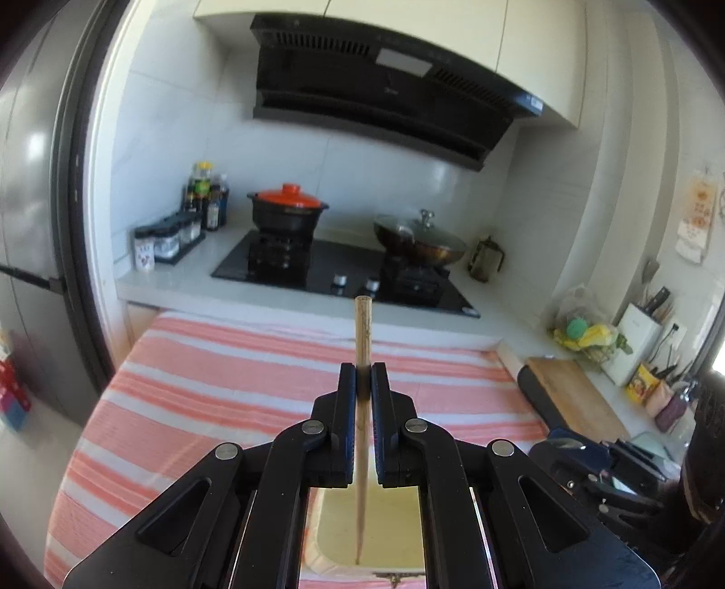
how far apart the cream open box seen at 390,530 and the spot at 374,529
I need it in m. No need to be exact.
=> That's roughly 0.02 meters.
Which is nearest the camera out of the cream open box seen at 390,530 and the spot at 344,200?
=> The closer one is the cream open box seen at 390,530.
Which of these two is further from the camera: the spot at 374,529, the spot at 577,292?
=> It would be the spot at 577,292.
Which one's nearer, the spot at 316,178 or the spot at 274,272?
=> Pretty sure it's the spot at 274,272.
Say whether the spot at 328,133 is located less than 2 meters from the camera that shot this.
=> yep
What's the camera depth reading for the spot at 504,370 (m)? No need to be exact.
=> 0.66 meters from the camera.
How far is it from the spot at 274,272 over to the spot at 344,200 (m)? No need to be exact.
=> 0.49 meters
